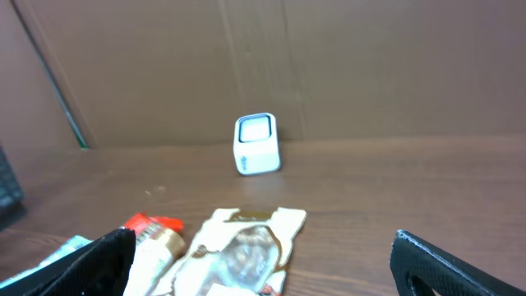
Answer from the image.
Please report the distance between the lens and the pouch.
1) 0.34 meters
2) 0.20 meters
1

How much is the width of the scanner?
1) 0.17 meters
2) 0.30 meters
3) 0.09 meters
3

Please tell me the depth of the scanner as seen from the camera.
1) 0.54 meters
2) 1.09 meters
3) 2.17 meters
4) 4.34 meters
1

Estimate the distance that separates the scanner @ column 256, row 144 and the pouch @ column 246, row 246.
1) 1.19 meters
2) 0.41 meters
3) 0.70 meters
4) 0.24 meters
4

